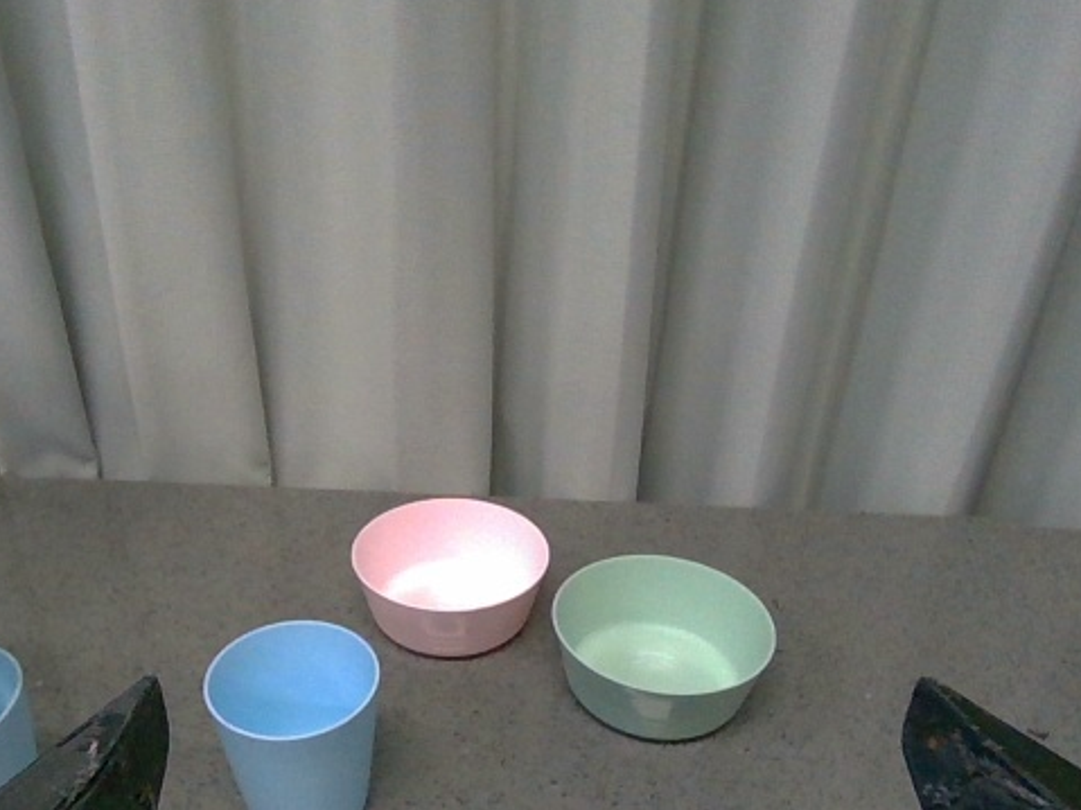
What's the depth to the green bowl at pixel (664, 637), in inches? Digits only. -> 21.1
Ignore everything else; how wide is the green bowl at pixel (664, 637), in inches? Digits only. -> 4.5
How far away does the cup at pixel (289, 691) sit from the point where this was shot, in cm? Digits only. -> 43.2
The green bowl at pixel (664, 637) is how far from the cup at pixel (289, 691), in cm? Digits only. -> 23.1
